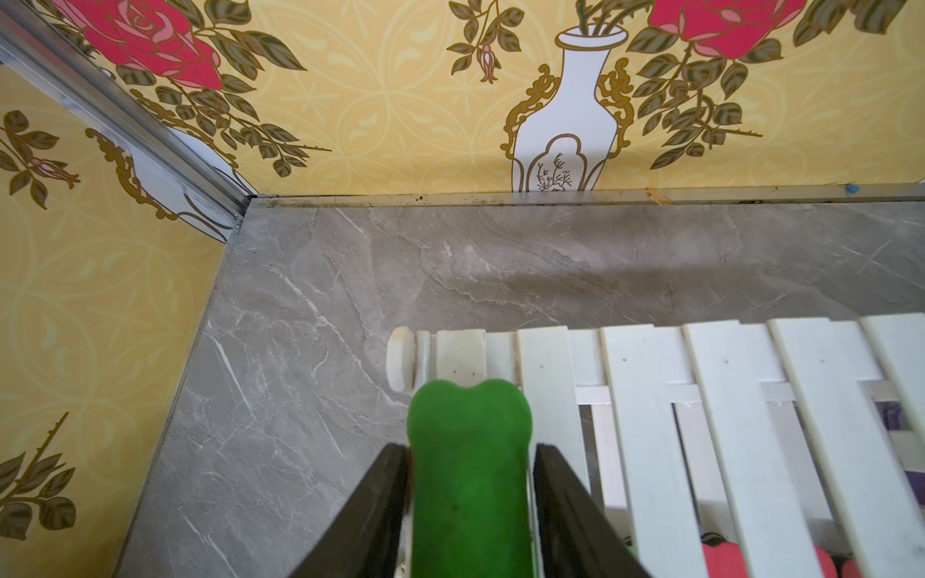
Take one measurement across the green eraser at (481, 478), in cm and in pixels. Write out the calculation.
Actual span: about 3.0 cm
Opposite edges: (412, 479), (526, 478)
Span in pixels = sqrt((526 - 412)^2 + (479 - 478)^2) = 114 px
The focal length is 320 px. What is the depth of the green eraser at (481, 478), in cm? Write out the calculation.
Depth = focal length * actual span / span in pixels = 320 * 3.0 / 114 = 8.4 cm
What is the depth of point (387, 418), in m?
0.39
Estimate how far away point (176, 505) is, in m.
0.38
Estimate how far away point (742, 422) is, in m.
0.11
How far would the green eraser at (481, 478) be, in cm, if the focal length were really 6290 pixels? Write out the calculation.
Depth = focal length * actual span / span in pixels = 6290 * 3.0 / 114 = 165.5 cm
